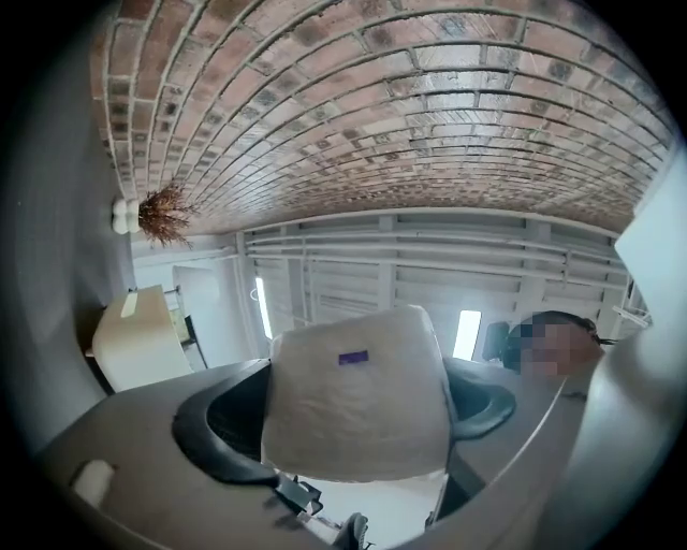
Question: Range to the surface at 237,245?
Answer: 2.80 metres

Question: Check the photo: how much farther is the surface at 233,235 than the surface at 256,185?
Answer: 2.26 metres

Question: Is the surface at 458,236 nearer to the camera than the surface at 359,259, or the other way round?
Answer: the surface at 458,236

Question: Between the surface at 217,244 and the surface at 212,212, which is nearer the lens?
Answer: the surface at 212,212

Question: How far is the surface at 256,185 away from the surface at 212,212?
Answer: 0.77 metres

Question: how far is it the surface at 359,259 to the surface at 217,244
Answer: 3.09 metres

Question: If you measured straight from the surface at 233,235 to the surface at 237,245 with a ruler, what would you get?
Answer: 0.37 metres

